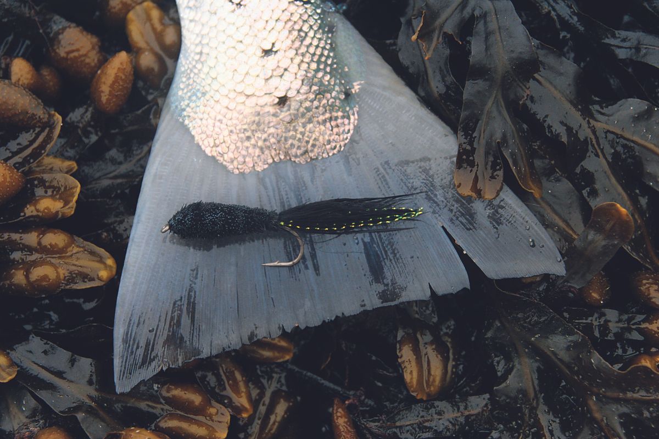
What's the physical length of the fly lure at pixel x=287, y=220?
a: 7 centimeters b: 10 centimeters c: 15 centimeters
a

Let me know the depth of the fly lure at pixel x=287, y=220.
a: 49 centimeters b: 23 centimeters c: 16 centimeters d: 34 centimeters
c

